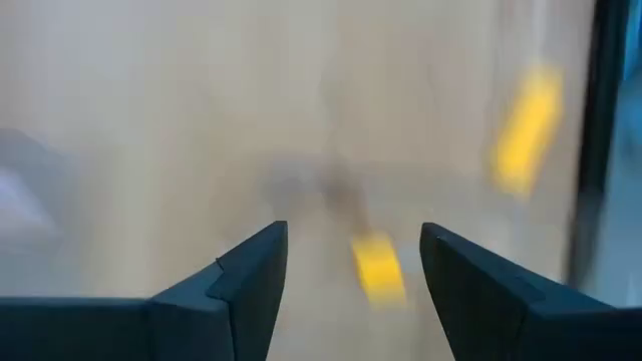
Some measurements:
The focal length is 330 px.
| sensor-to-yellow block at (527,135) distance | 11.5 inches |
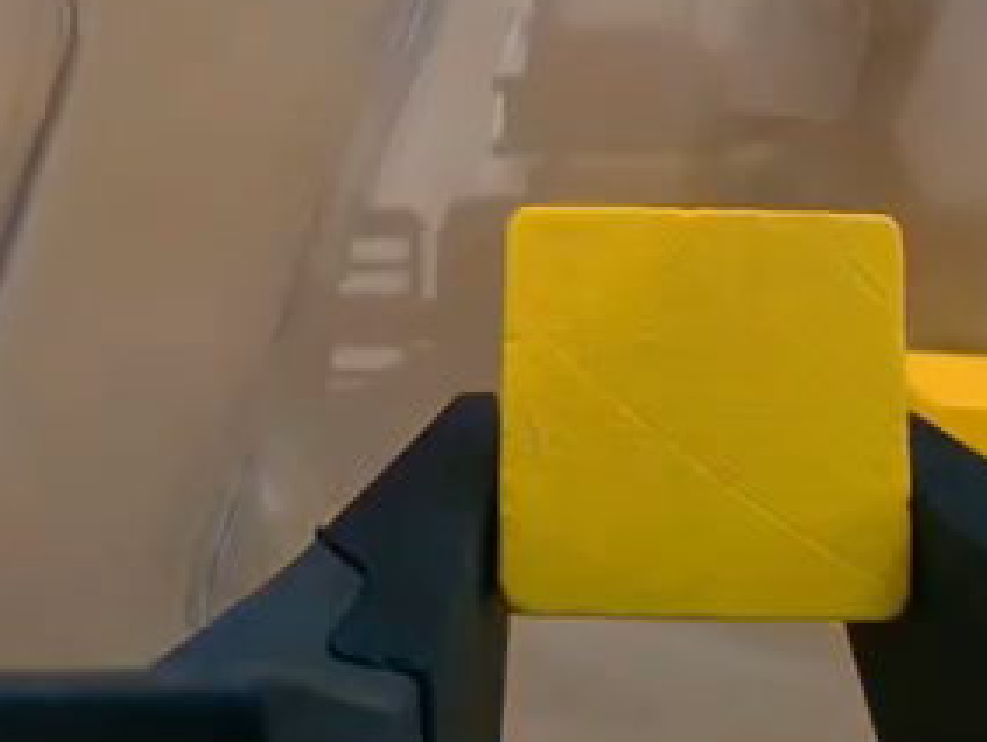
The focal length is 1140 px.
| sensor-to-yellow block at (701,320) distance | 3.5 inches |
